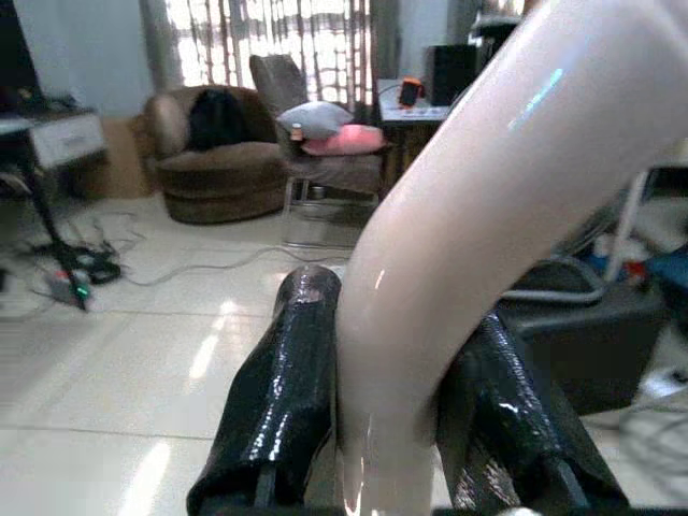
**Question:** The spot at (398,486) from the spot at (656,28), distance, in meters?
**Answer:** 0.096 meters

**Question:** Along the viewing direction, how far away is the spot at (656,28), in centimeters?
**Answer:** 7.7 centimeters

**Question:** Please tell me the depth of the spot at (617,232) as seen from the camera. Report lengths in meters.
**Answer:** 1.176 meters

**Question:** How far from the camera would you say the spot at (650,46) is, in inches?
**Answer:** 3.1 inches

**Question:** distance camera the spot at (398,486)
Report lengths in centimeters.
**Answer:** 8.2 centimeters

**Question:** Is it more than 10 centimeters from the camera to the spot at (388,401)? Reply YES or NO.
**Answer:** NO

